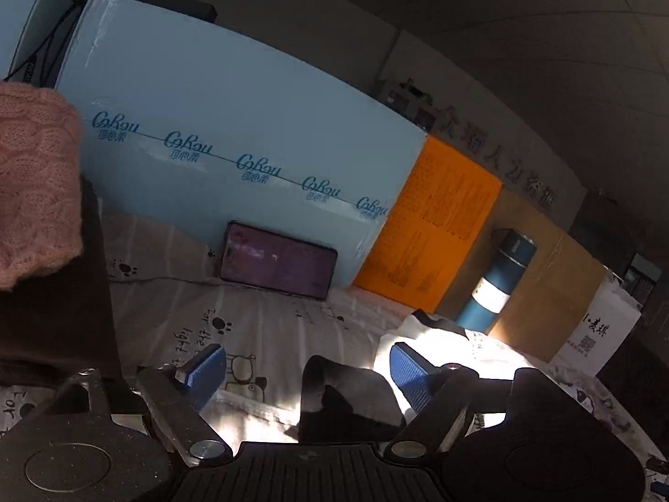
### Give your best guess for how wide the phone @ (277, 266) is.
2.8 inches

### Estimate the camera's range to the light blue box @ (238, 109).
13.6 inches

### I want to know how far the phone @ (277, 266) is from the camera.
17.1 inches

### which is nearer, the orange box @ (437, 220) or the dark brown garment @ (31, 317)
the dark brown garment

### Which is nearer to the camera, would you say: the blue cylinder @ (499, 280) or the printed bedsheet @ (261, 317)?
the printed bedsheet

